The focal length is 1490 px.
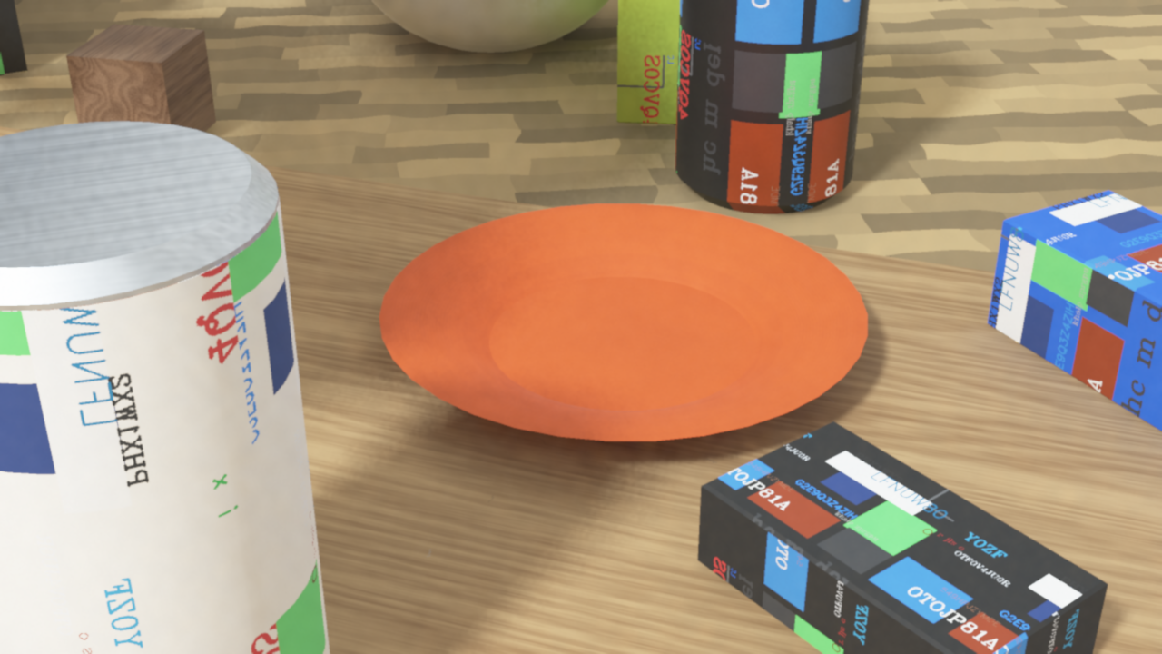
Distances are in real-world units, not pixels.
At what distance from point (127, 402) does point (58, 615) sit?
4.3 cm

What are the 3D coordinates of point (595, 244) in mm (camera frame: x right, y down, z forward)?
(5, -26, 477)

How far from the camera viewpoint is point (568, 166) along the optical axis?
21.97 inches

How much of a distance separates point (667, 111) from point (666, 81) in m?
0.012

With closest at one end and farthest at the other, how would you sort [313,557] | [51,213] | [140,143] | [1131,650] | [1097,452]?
[51,213]
[140,143]
[313,557]
[1131,650]
[1097,452]

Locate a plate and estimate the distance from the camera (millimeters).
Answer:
(624,322), 445 millimeters

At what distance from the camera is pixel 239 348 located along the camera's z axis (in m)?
0.240

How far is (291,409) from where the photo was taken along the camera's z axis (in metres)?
0.261

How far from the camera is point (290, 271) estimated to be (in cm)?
48.3

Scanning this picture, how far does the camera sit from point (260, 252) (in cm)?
24.1

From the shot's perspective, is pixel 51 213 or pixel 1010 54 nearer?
pixel 51 213

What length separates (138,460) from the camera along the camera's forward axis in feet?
0.771

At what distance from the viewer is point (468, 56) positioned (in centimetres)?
66.5

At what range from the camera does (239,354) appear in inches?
9.47

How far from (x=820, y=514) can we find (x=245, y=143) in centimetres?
32.7

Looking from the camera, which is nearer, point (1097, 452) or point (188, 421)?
point (188, 421)

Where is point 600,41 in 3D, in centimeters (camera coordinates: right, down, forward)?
(0.9, -13.1, 68.3)

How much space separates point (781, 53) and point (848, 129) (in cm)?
4.4
